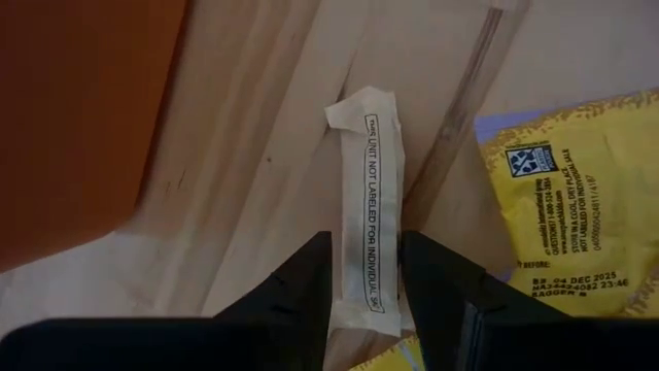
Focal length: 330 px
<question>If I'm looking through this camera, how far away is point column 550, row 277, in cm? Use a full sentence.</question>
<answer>The scene depth at point column 550, row 277 is 9.5 cm.</answer>
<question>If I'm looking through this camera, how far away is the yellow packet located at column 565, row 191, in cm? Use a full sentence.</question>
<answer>The scene depth at the yellow packet located at column 565, row 191 is 9.4 cm.</answer>
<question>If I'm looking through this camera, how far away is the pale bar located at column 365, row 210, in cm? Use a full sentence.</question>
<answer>The scene depth at the pale bar located at column 365, row 210 is 11.1 cm.</answer>
